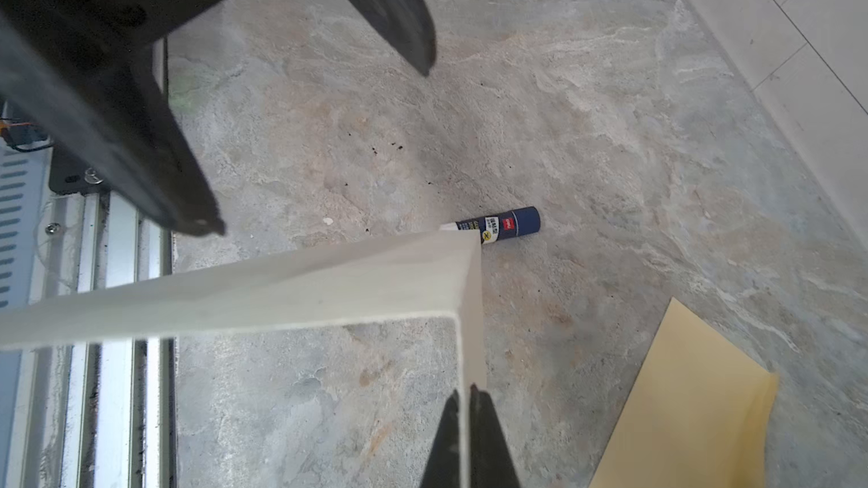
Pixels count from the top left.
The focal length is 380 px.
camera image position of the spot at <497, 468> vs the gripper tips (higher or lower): Lower.
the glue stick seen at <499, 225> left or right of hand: Right.
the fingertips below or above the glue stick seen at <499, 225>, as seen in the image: Below.
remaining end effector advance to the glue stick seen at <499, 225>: 25.4 cm.
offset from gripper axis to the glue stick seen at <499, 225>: Right 3.4 cm and down 9.9 cm.
